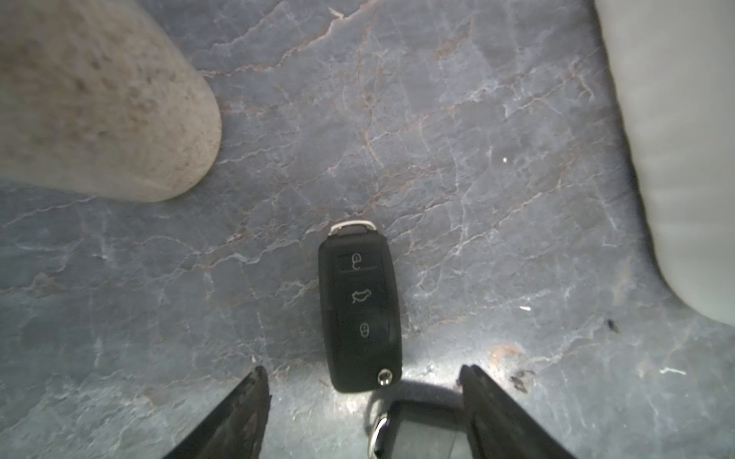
The lateral offset of the sandy tumbler @ (91,100) from the gripper fingertips is 2.5 inches left.
Aiming the end effector at the sandy tumbler @ (91,100) requires, in the camera image, a move up.
